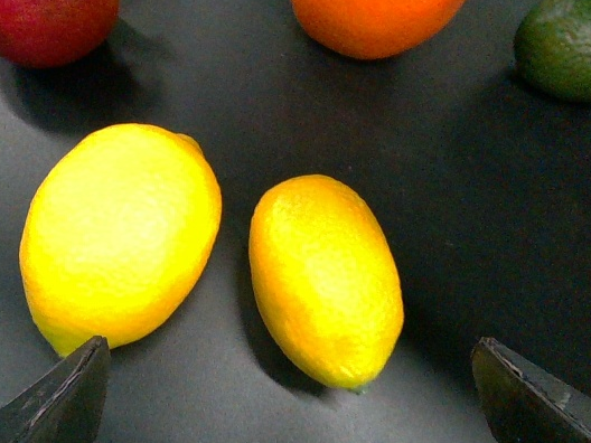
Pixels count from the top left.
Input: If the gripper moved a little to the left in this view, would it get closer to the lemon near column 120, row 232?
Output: yes
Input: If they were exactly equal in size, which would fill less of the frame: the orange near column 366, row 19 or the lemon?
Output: the orange
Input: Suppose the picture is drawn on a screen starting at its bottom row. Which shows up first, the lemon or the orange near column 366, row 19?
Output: the lemon
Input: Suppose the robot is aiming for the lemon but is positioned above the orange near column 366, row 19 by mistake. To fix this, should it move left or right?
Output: left
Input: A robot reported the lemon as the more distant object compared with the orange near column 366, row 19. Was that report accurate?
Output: no
